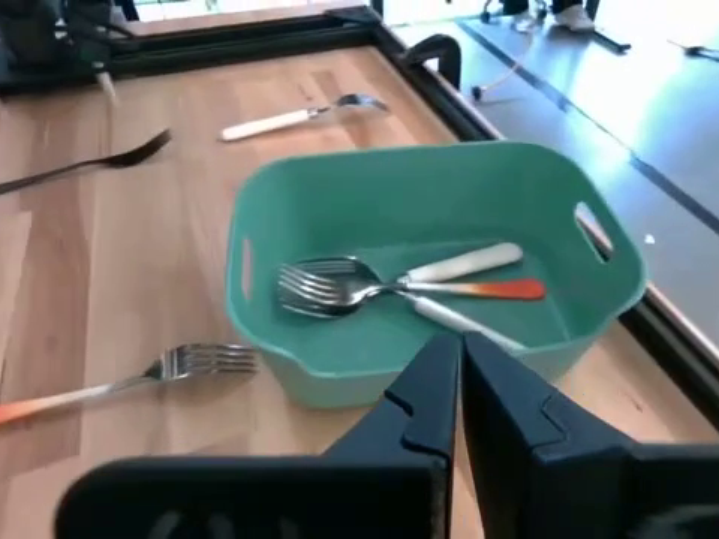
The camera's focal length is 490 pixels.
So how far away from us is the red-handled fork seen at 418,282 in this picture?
roughly 31.8 cm
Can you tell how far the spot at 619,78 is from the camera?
roughly 248.0 cm
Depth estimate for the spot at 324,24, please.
roughly 64.7 cm
